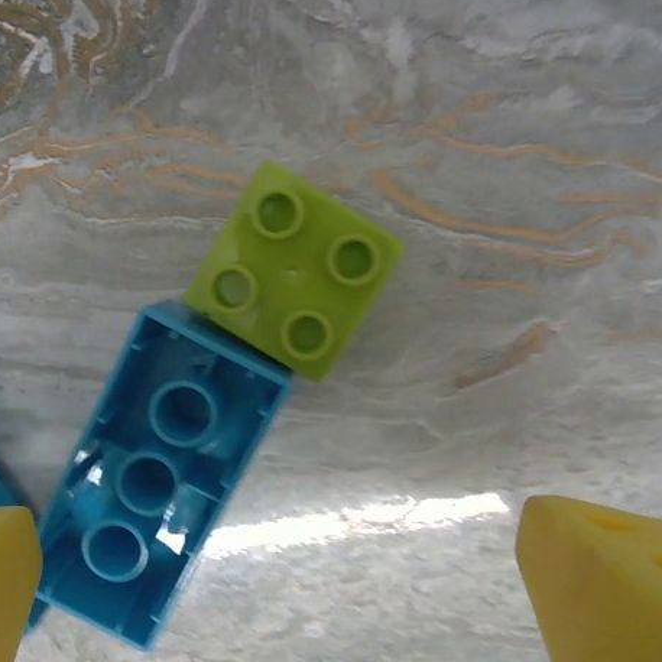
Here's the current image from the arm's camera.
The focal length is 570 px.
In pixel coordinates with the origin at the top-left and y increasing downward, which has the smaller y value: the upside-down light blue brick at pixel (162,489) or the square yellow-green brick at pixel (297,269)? The square yellow-green brick.
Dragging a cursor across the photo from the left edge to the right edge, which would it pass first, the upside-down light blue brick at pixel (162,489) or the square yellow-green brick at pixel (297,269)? The upside-down light blue brick.
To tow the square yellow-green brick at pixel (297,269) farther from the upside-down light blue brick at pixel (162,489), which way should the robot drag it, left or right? Right.
